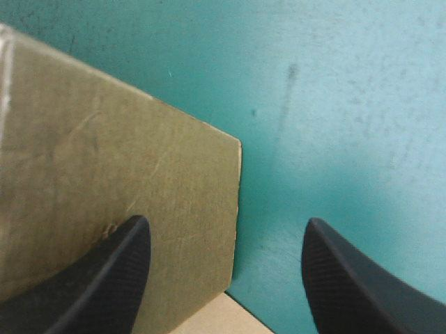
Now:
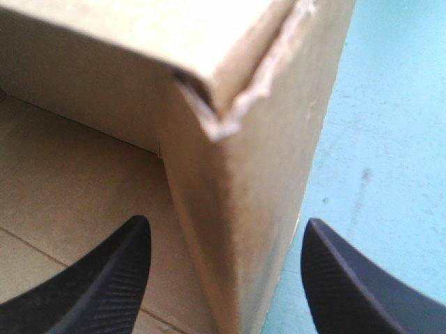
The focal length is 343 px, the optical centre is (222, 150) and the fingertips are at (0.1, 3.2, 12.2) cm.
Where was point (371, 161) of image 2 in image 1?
[297, 54]
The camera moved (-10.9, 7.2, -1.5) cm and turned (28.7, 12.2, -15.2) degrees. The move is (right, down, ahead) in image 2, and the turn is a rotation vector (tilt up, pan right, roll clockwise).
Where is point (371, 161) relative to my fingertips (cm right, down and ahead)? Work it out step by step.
In image 1: (297, 54)
Lens distortion: small
With the camera's turn undone = (297, 54) rotated by (-28.7, -12.2, 15.2) degrees = (221, 241)
Shift in x = 221 - 371 = -150 px
Pixels from centre = 221 - 222 = -1 px
Depth = (focal length * move right - pixels from centre * move ahead) / shift = (343 * (-10.9) - (-1) * (-1.5)) / (-150) = (-3738.7 - 1.5) / (-150) = -3740.2 / (-150) = 24.9 cm
Right of the camera = (x - centre x) * depth / focal length = (371 - 222) * 24.9 / 343 = 10.8 cm
Down from the camera = (y - centre y) * depth / focal length = (161 - 150) * 24.9 / 343 = 0.8 cm
Offset = (right, down, depth) - fingertips = (10.8, 0.8, 24.9) - (0.1, 3.2, 12.2) = (10.7, -2.4, 12.7) cm
If I closed now, would that point be between the fingertips? no
